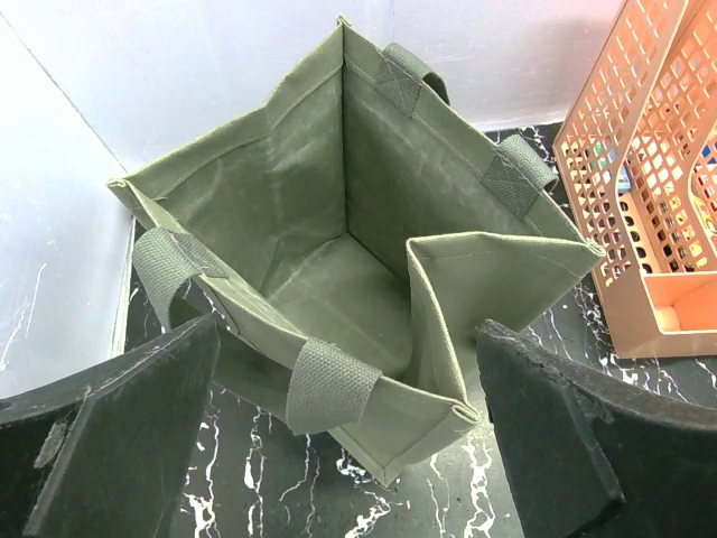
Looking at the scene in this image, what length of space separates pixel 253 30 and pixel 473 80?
29.5 centimetres

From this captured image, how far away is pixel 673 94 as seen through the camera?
1.635ft

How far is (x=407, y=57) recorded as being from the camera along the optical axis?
0.998ft

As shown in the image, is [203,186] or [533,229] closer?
[533,229]

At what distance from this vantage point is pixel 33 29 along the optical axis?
1.509 feet

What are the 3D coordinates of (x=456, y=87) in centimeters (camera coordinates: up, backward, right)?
(25.3, -60.3, 14.6)

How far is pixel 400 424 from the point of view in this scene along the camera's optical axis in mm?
251

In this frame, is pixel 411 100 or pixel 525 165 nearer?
pixel 525 165

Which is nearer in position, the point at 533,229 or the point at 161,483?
the point at 161,483

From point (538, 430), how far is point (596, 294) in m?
0.502

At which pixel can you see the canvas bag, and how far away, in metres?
(280, 202), 0.409 metres

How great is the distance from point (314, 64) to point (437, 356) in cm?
22.5

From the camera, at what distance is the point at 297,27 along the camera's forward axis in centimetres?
50.4

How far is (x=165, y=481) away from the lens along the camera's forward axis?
0.109 m

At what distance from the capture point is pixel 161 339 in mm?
119

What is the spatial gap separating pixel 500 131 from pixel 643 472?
2.184 ft

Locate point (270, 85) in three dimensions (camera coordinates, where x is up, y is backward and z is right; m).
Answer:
(0.240, -0.564, -0.103)

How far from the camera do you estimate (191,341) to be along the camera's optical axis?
0.411ft
